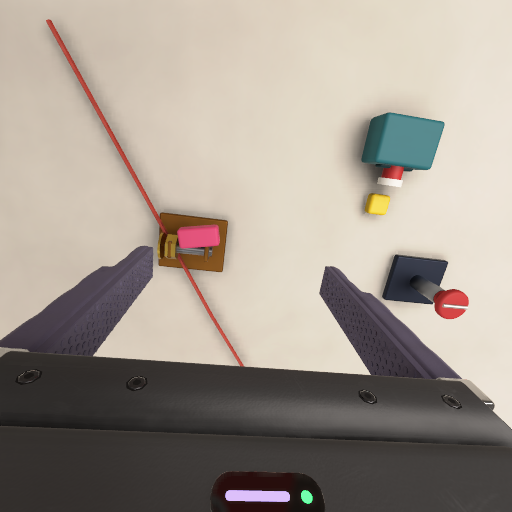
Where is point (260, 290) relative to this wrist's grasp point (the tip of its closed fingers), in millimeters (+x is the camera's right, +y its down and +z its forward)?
(19, 46, 248)

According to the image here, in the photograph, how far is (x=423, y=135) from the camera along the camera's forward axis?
34.6cm

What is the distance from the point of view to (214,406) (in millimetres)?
62

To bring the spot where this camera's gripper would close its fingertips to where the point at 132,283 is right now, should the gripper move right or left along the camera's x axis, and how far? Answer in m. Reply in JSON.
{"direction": "left", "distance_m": 0.061}

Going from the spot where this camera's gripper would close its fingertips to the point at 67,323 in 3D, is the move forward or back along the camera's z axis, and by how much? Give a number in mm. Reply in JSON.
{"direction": "back", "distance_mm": 107}

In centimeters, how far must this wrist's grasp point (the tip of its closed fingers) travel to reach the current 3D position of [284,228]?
23.1

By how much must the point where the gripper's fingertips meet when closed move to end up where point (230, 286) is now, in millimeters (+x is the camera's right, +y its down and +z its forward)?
(-30, 39, 243)

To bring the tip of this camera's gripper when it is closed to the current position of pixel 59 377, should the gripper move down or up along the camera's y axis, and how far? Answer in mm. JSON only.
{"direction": "down", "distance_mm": 17}

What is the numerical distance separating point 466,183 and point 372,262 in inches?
7.18

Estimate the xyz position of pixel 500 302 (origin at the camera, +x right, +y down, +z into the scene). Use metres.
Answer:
(0.443, 0.084, 0.494)

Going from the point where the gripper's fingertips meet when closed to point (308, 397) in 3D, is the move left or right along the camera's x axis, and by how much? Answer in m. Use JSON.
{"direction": "right", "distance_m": 0.025}

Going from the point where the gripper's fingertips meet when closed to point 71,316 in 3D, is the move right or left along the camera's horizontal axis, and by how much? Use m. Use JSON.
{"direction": "left", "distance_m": 0.059}

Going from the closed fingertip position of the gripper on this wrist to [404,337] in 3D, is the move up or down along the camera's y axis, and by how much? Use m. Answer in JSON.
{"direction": "down", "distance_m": 0.025}

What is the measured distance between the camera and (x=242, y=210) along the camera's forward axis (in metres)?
0.412

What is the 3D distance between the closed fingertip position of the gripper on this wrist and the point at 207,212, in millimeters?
224

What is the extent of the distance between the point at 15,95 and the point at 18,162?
0.271 ft

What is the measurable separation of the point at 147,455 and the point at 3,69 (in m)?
0.490

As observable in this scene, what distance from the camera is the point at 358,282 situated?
1.518ft

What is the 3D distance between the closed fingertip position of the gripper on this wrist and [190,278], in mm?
237

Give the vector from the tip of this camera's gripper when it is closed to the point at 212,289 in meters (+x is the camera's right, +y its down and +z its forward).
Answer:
(-0.060, 0.044, 0.242)
